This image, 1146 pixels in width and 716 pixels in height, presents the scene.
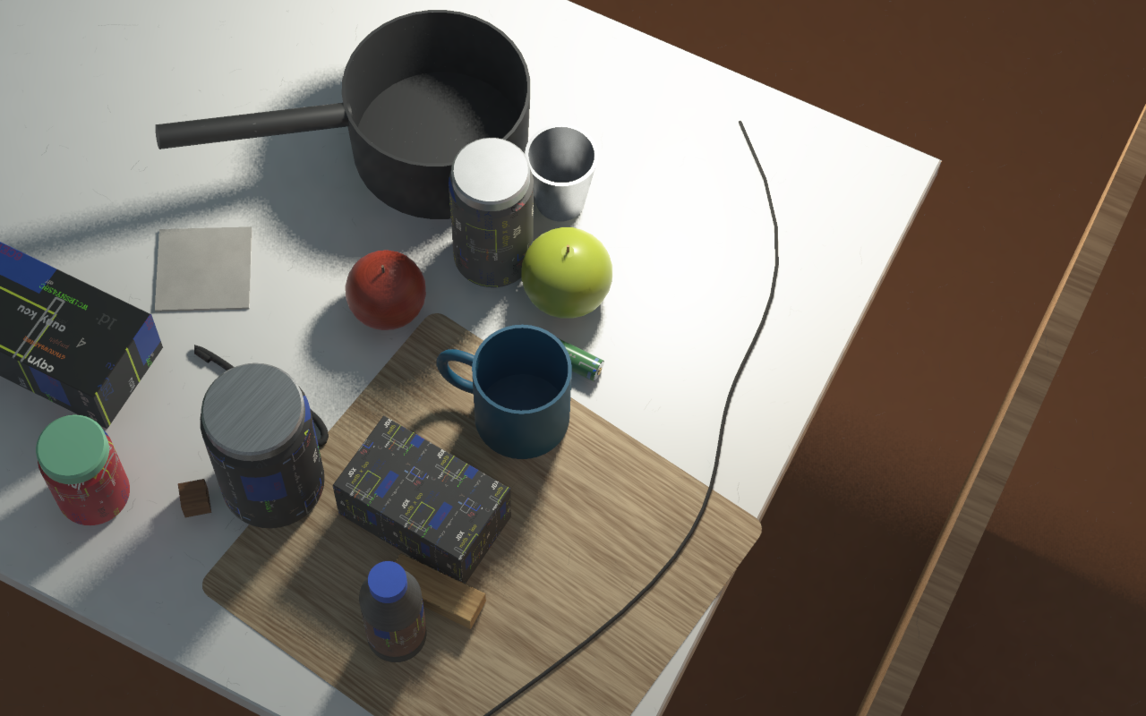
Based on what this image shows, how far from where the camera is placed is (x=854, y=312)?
1.83 meters

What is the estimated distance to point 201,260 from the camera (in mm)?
1842

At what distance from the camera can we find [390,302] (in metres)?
1.77

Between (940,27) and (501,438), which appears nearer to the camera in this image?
(501,438)

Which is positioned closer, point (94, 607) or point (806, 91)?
point (94, 607)

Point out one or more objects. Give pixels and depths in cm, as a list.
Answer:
- block (445, 592): 168.4 cm

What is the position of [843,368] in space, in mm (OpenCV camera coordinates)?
(350, 13, 2619)

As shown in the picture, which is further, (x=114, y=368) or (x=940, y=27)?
(x=940, y=27)

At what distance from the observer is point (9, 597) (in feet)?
8.06

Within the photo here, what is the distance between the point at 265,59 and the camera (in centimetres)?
194.8

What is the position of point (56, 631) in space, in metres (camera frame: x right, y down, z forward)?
(-0.621, 0.329, 2.438)

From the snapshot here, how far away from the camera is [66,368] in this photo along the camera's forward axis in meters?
1.72

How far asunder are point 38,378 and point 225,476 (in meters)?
0.21

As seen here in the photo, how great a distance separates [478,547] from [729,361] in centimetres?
29.5

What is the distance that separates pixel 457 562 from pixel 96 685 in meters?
0.91

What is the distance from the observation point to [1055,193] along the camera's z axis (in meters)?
2.75

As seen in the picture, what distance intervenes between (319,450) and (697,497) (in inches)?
12.87

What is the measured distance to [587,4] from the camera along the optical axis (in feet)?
9.43
